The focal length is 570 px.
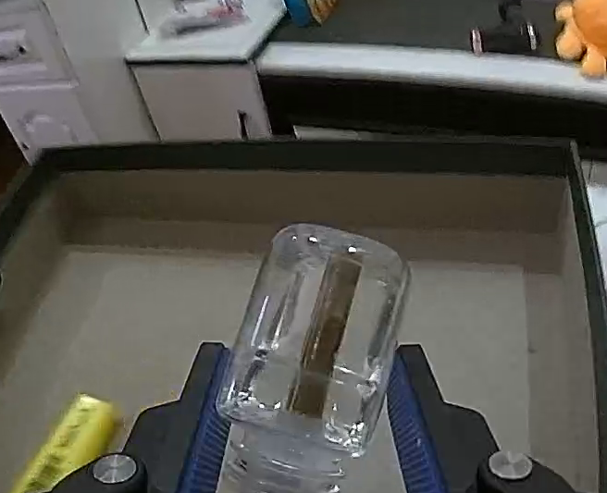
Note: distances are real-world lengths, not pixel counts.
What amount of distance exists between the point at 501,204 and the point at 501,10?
3.010 feet

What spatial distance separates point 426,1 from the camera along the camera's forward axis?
1.111 m

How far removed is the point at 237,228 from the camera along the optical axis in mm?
294

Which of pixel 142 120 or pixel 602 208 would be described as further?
pixel 142 120

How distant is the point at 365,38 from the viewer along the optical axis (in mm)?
1034

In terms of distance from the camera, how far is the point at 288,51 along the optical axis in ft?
3.446

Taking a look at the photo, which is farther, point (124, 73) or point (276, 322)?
point (124, 73)

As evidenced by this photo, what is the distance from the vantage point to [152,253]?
296mm

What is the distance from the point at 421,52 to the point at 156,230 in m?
0.799

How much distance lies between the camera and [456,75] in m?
0.898

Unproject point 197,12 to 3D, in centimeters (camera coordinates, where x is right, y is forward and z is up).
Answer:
(-22.8, 113.4, 49.8)

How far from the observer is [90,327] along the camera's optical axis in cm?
27.0

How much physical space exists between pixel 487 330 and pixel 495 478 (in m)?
0.166

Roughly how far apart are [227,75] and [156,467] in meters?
1.055

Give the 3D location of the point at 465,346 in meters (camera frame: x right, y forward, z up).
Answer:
(0.067, 0.229, -0.042)

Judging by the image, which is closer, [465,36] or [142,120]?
[465,36]

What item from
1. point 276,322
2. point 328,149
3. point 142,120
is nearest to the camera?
point 276,322

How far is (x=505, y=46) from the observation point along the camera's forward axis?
35.94 inches

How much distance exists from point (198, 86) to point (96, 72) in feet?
0.691

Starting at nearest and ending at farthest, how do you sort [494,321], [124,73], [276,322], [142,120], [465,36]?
[276,322], [494,321], [465,36], [124,73], [142,120]

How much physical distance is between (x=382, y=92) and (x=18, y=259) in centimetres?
80.6

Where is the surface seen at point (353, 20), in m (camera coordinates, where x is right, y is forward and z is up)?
(0.102, 1.092, 0.456)

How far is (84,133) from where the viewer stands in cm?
110.2
